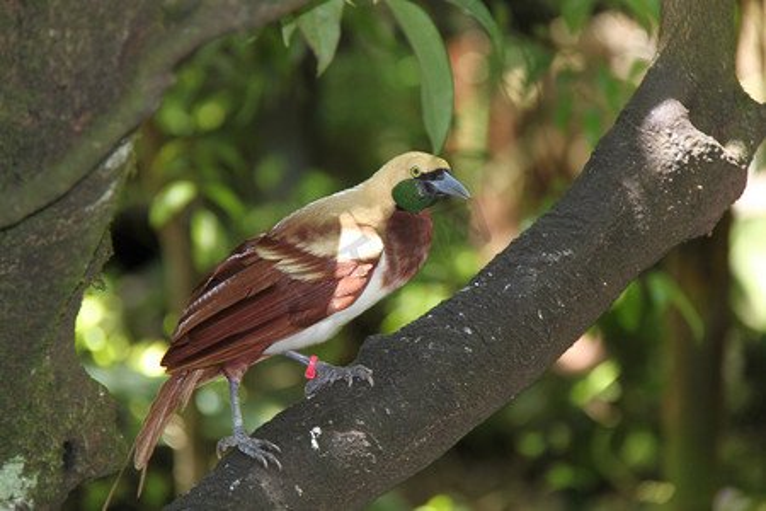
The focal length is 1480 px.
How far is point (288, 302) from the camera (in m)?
1.146
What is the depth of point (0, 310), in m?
0.994
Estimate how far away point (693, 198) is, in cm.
120.9
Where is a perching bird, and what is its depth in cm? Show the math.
Location: (300, 288)
Edge pixels: (133, 445), (446, 162)
Apparent size = sqrt((446 - 133)**2 + (445 - 162)**2) = 422 px
Real size ~ 33.0 cm
Distance = focal length * real size / apparent size = 1480 * 33.0 / 422 = 115.7 cm
